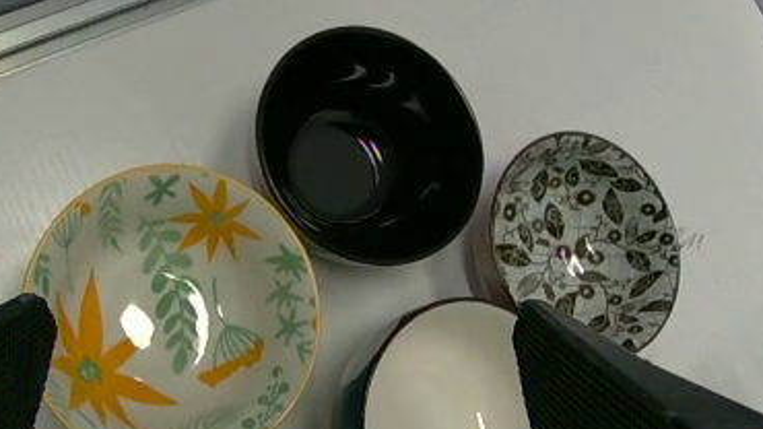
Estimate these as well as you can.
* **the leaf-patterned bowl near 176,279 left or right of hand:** left
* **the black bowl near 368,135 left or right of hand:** right
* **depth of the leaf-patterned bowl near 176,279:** 37 cm
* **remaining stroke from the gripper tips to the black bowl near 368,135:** 21 cm
